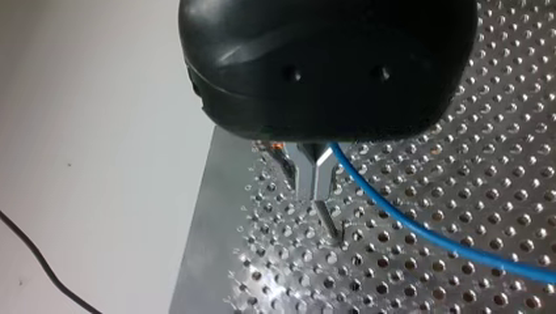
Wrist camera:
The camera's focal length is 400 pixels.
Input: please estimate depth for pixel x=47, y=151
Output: Approximately 144.2 cm.
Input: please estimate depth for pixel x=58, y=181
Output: Approximately 137.1 cm.
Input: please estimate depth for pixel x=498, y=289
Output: Approximately 28.1 cm.
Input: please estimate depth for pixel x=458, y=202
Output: Approximately 31.4 cm.
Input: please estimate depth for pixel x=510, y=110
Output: Approximately 33.7 cm.
